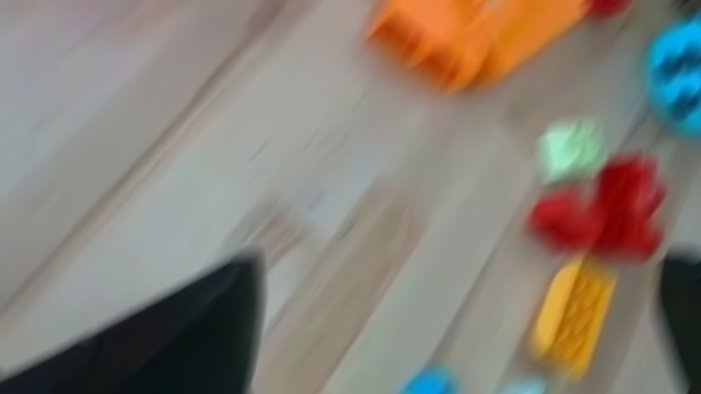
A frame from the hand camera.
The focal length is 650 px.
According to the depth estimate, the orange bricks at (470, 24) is 15in from the camera.
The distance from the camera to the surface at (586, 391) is 16in.
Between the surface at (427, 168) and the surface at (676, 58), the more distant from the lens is the surface at (676, 58).
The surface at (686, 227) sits 18in from the camera.
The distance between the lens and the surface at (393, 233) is 14in.
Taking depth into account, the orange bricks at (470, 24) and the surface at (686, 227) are 9in apart.
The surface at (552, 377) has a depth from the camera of 16in.
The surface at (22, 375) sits 3in from the camera.
